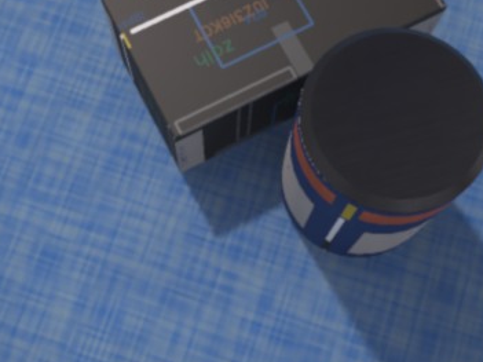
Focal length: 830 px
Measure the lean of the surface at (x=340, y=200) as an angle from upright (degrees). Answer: 1 degree.
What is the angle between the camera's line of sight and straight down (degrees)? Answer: 15 degrees.
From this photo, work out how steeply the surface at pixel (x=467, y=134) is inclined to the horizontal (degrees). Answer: 0 degrees.
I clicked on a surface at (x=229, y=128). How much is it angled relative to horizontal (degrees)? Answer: 90 degrees.
